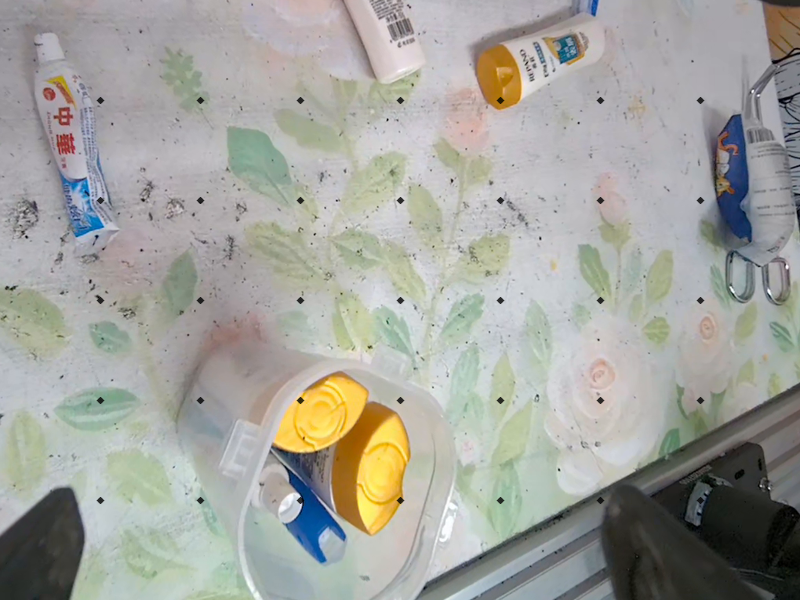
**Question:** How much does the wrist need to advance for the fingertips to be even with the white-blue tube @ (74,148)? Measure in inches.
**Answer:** ~7.0 inches

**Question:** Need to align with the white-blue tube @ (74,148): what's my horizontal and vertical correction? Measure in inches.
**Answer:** left: 5.2 inches / up: 0.1 inches

